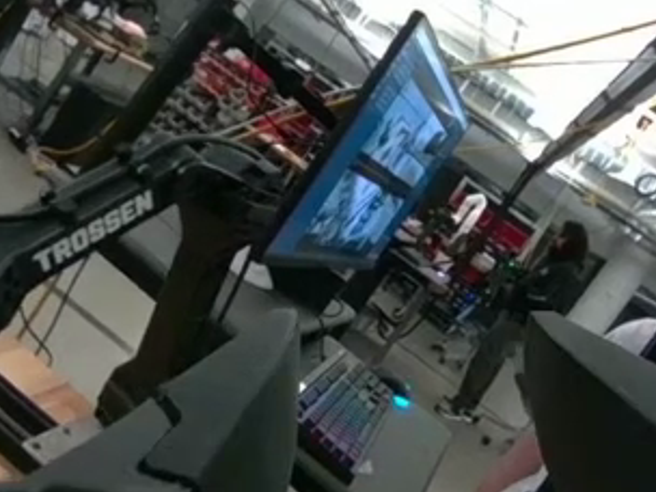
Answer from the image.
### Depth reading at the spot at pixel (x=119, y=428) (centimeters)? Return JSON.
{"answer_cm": 6.9}

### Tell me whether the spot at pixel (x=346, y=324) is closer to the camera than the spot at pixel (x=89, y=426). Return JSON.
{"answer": false}

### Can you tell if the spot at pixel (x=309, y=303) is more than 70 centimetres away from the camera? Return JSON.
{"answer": true}

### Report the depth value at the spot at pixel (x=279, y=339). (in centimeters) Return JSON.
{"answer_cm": 9.4}

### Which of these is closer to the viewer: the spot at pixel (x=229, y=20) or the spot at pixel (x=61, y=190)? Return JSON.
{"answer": "spot at pixel (x=61, y=190)"}

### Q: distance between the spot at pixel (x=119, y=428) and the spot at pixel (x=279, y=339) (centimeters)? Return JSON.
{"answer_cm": 2.9}

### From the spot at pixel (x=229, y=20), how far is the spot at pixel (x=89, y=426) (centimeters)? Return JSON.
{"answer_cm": 67.0}

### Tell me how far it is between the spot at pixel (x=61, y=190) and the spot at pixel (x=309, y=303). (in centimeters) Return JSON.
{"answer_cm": 86.6}

